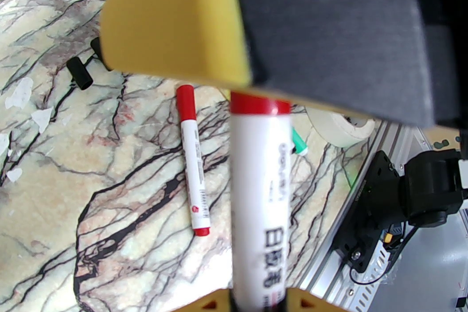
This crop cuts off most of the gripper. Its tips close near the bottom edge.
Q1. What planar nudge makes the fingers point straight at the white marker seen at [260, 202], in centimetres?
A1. 0.5 centimeters to the right, then 4.1 centimeters up.

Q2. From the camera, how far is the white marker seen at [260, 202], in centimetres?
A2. 7.0 centimeters.

